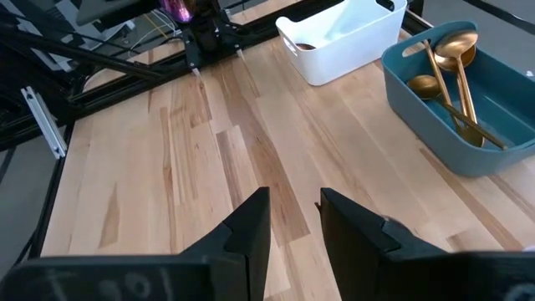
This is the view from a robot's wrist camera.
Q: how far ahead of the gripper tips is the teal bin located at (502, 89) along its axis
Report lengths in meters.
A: 0.265 m along the approach axis.
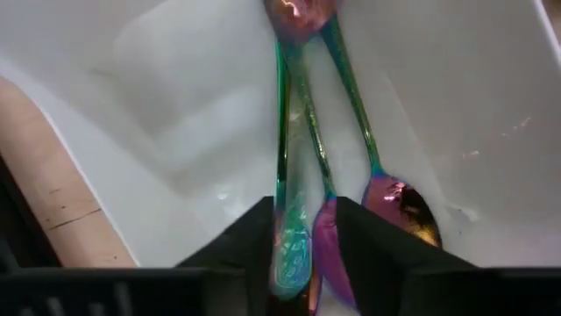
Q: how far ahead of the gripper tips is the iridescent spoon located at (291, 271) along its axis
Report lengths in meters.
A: 0.015 m along the approach axis.
